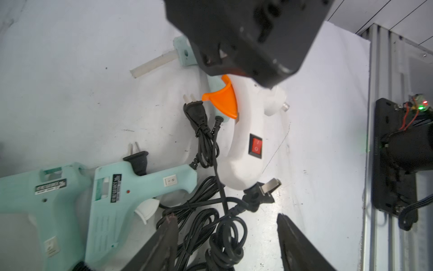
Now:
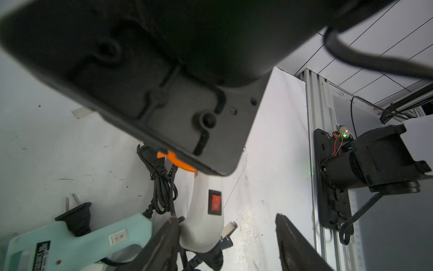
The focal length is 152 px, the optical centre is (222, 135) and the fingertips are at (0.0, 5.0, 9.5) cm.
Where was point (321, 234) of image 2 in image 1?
[372, 215]
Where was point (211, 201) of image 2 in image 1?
[252, 143]
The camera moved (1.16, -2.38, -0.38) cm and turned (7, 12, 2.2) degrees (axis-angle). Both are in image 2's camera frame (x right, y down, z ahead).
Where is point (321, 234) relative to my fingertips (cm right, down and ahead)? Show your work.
Match in image 1: (372, 215)
Lens distortion: small, but non-square pixels can throw off triangulation
Depth by eye ≈ 26.8 cm
Right of the camera ≈ 17.5 cm
Down from the camera ≈ 16.3 cm
From the fingertips = (right, down, depth) - fingertips = (17.5, 16.3, 26.8) - (0.0, 5.0, 9.5) = (17.5, 11.3, 17.3) cm
If I closed now, would that point be between the fingertips? no
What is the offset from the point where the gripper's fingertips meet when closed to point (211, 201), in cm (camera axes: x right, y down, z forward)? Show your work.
Match in image 1: (252, 143)
Lens distortion: small, but non-square pixels can throw off triangulation
Depth by eye ≈ 10.1 cm
Right of the camera ≈ -0.7 cm
Down from the camera ≈ 4.1 cm
From the fingertips = (right, down, depth) - fingertips = (-0.7, 4.1, 10.1) - (0.0, 5.0, 9.5) = (-0.7, -0.9, 0.6) cm
If I closed now, would that point be between the fingertips? maybe
